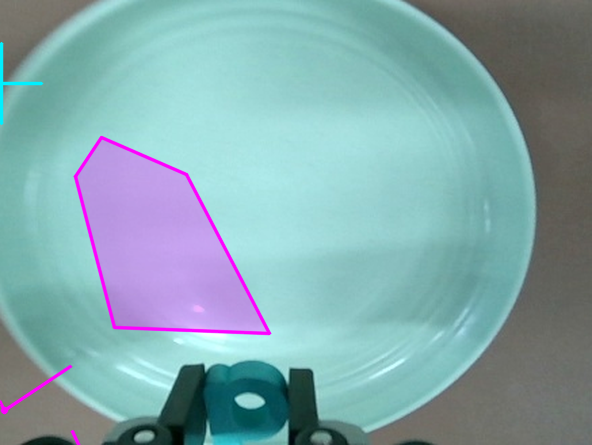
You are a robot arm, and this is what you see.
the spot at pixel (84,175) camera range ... 0.192 m.
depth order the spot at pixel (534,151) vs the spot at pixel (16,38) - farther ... The spot at pixel (534,151).
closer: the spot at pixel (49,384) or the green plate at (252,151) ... The green plate at (252,151).
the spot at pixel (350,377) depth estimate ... 0.241 m.
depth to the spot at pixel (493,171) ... 0.187 m.
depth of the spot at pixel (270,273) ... 0.219 m.
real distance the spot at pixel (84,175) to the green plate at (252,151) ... 0.063 m.
